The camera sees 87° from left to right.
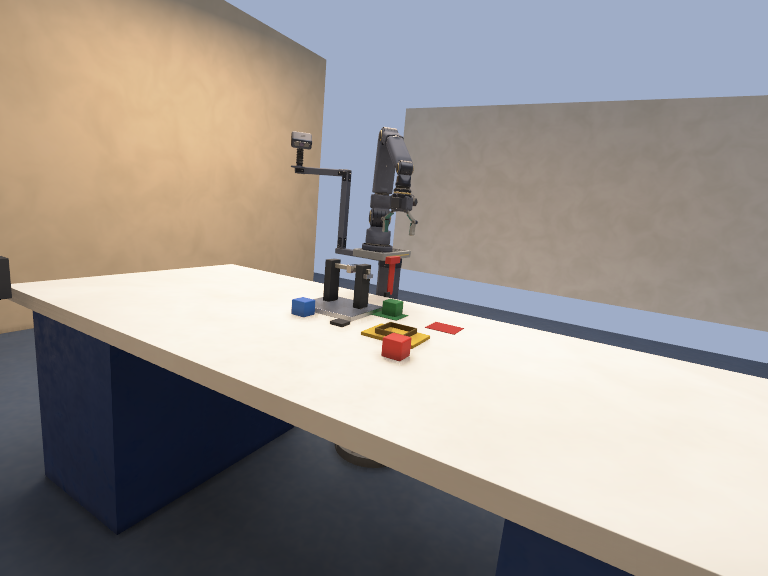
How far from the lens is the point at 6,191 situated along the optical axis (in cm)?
289.4

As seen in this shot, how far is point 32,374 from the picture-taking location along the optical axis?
8.010 ft

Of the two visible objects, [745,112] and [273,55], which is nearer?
[273,55]

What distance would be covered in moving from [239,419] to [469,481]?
140.8cm

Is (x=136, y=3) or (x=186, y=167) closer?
(x=136, y=3)

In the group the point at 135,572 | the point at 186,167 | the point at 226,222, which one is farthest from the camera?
the point at 226,222

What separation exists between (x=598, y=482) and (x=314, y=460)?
1488 mm

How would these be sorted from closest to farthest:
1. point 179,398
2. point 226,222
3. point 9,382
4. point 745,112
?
point 179,398 < point 9,382 < point 226,222 < point 745,112

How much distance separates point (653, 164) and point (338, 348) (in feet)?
21.67

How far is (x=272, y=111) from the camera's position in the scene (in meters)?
4.85

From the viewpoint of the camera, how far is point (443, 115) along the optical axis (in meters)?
7.40

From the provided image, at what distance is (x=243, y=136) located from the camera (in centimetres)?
455.5

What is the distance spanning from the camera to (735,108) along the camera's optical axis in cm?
543.2

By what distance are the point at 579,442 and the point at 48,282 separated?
1832 millimetres

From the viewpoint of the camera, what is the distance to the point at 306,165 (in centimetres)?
552.2

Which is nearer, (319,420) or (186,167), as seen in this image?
(319,420)

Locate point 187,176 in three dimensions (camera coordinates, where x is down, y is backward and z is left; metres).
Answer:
(-1.112, -4.061, 1.960)

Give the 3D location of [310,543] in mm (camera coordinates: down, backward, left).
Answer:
(895, -1426, 258)

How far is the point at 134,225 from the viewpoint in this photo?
370.0 centimetres

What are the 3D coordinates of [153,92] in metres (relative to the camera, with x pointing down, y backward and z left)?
(-1.748, -3.640, 2.061)

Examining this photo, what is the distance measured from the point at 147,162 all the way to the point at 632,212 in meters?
6.39

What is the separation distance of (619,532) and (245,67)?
16.645ft

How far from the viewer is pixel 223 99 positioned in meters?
4.26
